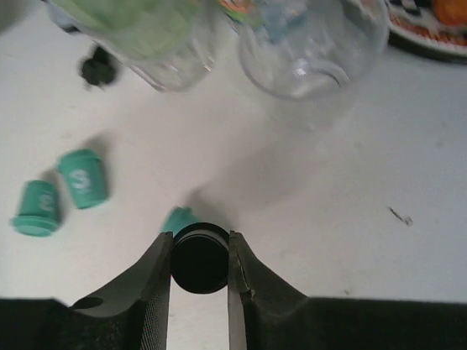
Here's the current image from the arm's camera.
Query: What's the minimum gripper opening that fits around the green cup at [79, 167]? Round it.
Result: Close to 3 centimetres.
Query: Give me the depth of the green cup at [79, 167]. Round it.
Result: I'd estimate 26 centimetres.
Query: What's the span of the green cup at [79, 167] along its longest direction? Round it.
Result: 5 centimetres or so.
